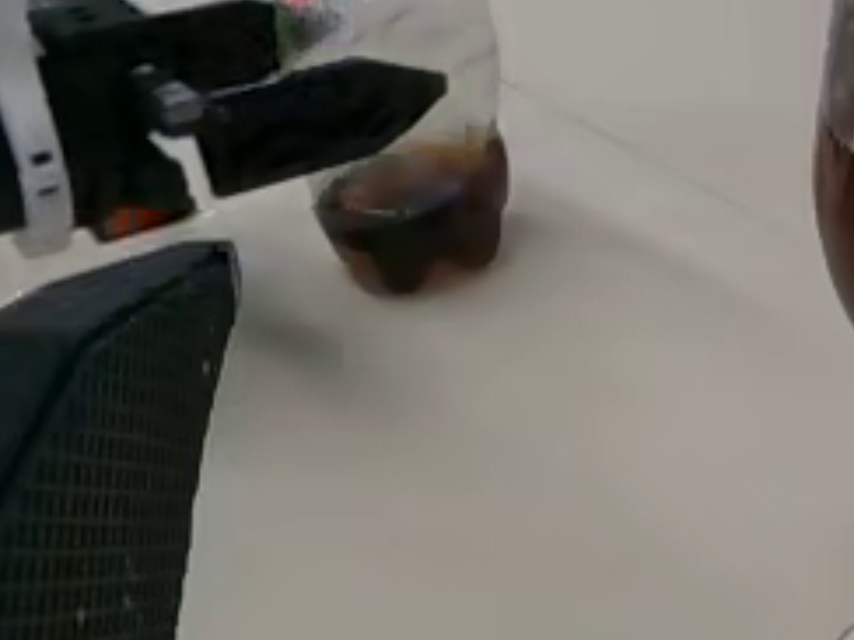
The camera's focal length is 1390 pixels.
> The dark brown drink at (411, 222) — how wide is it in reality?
Best guess: 5.7cm.
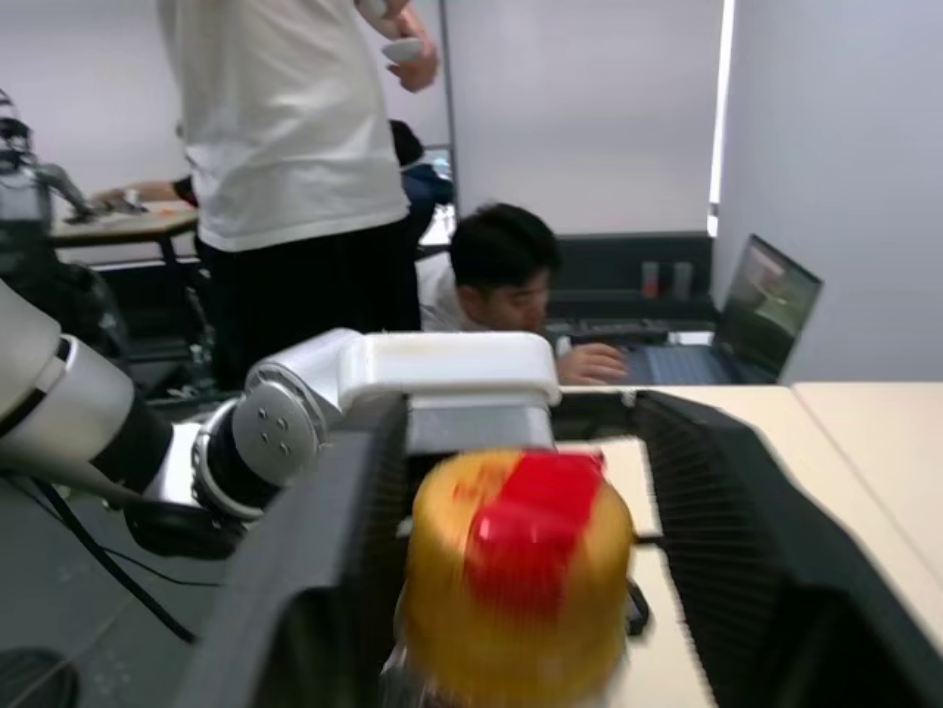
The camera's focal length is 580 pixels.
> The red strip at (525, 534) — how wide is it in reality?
Best guess: 1.3cm.
